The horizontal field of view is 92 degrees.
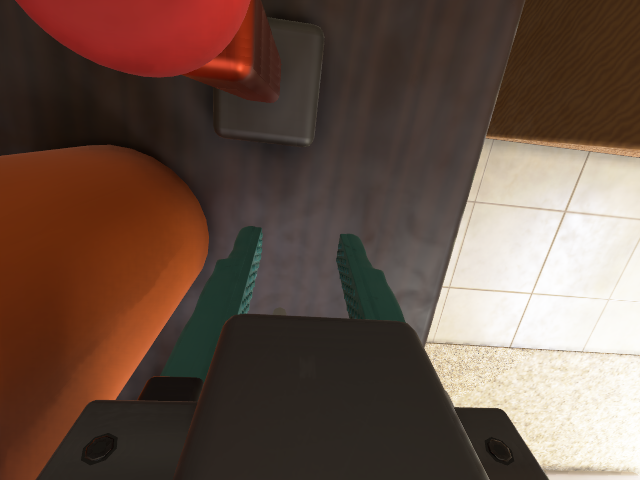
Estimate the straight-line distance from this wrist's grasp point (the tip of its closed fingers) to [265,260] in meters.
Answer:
0.06

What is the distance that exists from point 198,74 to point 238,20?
0.03 m

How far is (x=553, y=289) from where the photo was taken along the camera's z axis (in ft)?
4.26

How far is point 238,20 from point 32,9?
20mm

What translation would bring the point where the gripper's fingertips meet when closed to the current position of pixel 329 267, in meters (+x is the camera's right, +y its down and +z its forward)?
(0.017, 0.017, 0.053)

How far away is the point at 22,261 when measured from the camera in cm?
8.2

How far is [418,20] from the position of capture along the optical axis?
0.17 meters

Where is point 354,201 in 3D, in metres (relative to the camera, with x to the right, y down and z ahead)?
(0.023, -0.025, 0.205)

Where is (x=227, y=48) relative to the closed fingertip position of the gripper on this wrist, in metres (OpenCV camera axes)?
(-0.007, -0.039, -0.109)

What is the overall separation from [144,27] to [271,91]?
8.3cm

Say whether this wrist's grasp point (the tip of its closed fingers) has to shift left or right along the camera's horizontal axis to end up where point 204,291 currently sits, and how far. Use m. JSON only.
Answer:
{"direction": "left", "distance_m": 0.029}

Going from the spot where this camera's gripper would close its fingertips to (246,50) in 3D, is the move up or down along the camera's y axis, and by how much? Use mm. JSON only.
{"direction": "up", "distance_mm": 39}

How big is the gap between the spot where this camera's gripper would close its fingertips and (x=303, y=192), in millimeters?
47

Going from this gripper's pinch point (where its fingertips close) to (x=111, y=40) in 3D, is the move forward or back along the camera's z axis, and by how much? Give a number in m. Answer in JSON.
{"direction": "back", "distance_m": 0.137}

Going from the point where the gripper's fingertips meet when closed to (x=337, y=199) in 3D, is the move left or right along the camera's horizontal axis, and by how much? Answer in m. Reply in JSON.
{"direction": "right", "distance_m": 0.022}

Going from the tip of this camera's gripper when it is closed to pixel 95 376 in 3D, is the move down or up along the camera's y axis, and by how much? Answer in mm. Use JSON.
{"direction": "down", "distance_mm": 39}

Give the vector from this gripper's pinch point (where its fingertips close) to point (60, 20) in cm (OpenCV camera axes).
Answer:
(-1.5, -2.4, -13.8)

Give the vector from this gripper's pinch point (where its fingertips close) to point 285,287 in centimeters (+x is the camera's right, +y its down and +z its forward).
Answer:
(-1.4, 3.2, 5.7)

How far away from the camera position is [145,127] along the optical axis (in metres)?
0.18

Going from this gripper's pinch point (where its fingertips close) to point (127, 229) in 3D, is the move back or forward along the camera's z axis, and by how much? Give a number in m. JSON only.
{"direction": "back", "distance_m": 0.044}
